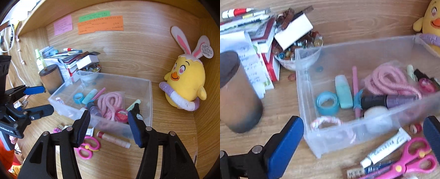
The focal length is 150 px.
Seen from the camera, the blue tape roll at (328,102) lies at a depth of 25.7 cm.
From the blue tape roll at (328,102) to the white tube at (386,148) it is 12.0 cm.
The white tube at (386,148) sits 18.9 cm from the camera.
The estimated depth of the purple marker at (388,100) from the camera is 20.4 cm.
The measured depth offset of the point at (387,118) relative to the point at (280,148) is 8.5 cm.
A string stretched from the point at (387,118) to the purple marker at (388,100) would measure 4.4 cm.
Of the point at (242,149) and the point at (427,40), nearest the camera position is the point at (242,149).
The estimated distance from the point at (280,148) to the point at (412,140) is 19.0 cm.
